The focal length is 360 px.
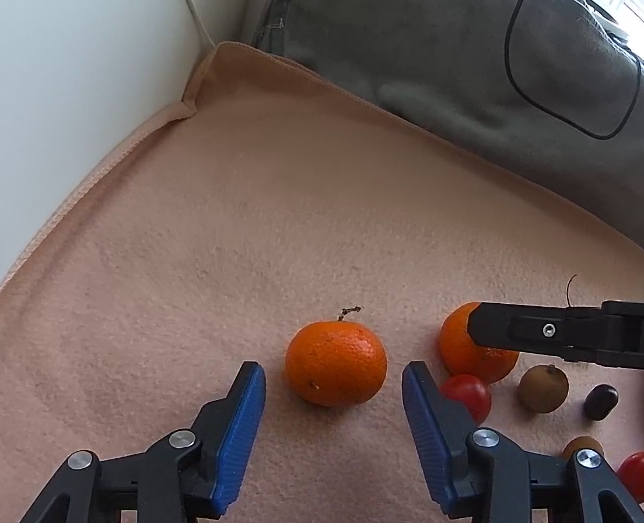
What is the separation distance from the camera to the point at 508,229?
26.2 cm

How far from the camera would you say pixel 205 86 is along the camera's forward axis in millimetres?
243

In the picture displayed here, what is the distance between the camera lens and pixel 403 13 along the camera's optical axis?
0.24 m

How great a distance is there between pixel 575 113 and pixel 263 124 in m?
0.28

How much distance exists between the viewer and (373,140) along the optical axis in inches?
11.01

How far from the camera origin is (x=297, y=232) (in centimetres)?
19.0

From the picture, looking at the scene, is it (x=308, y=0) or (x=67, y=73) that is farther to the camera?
(x=308, y=0)

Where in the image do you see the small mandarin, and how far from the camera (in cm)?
(336, 363), 11.8 cm

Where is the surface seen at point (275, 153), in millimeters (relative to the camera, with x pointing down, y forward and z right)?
(-72, 232, -32)

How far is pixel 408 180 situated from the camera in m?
0.26

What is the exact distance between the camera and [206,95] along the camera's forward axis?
0.25 metres

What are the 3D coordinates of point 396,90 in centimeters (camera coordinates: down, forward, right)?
(-15.6, 29.4, 6.6)

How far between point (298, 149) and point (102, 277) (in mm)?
157

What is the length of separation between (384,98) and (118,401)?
304 mm

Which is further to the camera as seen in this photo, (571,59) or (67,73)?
(571,59)

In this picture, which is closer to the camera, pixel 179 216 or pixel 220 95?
pixel 179 216

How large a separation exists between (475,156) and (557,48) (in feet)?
0.45

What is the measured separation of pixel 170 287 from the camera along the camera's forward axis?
0.15 m
